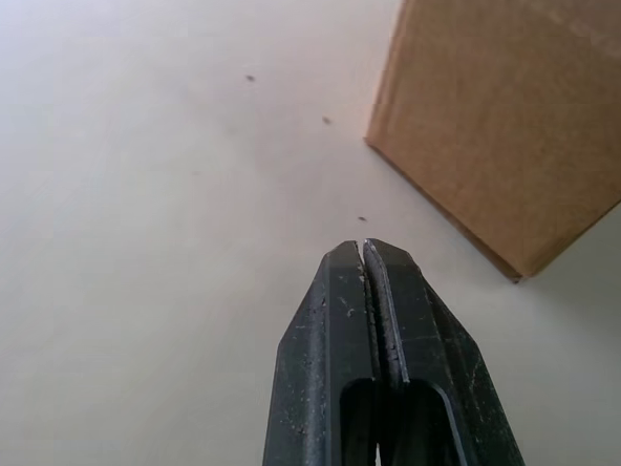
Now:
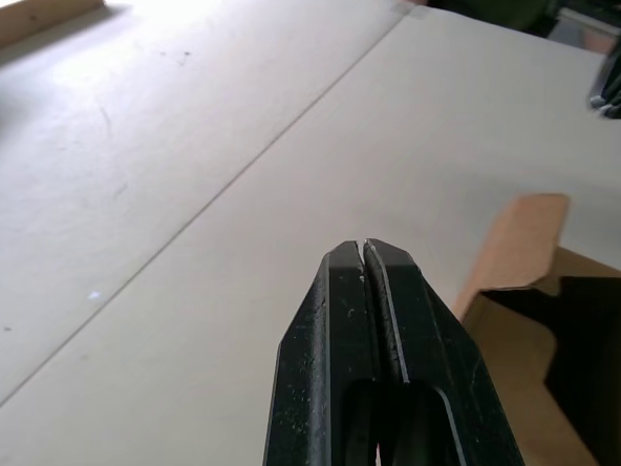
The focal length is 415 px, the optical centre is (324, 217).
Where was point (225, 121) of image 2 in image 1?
out of view
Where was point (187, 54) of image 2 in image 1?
out of view
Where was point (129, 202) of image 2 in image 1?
out of view
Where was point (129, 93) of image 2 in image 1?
out of view
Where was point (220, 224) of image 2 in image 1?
out of view
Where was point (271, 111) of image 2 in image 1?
out of view
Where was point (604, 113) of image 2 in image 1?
out of view
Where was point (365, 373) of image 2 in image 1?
on the gripper
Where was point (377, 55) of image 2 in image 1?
out of view
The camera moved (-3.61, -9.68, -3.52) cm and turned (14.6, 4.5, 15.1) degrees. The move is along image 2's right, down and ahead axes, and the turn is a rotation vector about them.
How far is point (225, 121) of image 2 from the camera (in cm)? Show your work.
Match in image 1: out of view, so can't triangulate
Depth ≈ 33.5 cm
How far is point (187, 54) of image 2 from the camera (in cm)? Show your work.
Match in image 1: out of view, so can't triangulate
Depth ≈ 40.1 cm
